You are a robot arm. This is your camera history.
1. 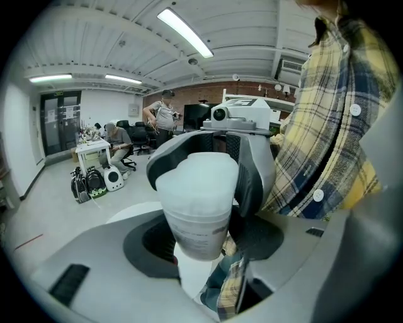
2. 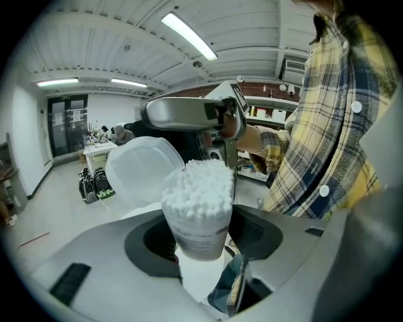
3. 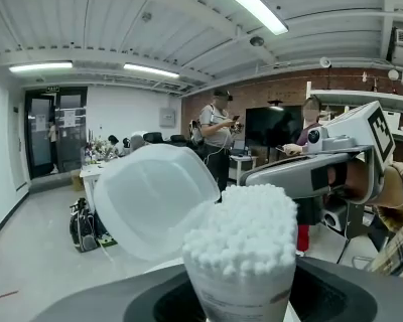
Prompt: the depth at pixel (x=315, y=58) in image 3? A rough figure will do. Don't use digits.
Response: One hundred ninety-seven centimetres

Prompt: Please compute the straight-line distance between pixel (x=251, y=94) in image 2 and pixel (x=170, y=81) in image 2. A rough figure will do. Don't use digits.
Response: Three hundred four centimetres

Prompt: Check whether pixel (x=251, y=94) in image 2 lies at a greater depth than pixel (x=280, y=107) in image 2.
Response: Yes

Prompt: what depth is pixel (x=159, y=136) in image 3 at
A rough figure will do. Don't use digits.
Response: Two hundred fifty-nine centimetres

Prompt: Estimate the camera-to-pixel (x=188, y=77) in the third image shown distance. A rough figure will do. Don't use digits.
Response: Three hundred ninety-seven centimetres

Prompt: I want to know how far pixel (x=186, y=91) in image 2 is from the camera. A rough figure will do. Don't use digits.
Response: Three hundred centimetres

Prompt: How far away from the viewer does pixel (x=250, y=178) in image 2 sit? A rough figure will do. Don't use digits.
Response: Two hundred eleven centimetres

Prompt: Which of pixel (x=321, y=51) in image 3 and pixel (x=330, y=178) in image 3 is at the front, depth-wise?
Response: Pixel (x=330, y=178) in image 3

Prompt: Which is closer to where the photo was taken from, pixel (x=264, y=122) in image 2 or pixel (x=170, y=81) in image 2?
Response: Pixel (x=264, y=122) in image 2

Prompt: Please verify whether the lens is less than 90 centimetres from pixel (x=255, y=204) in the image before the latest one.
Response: No

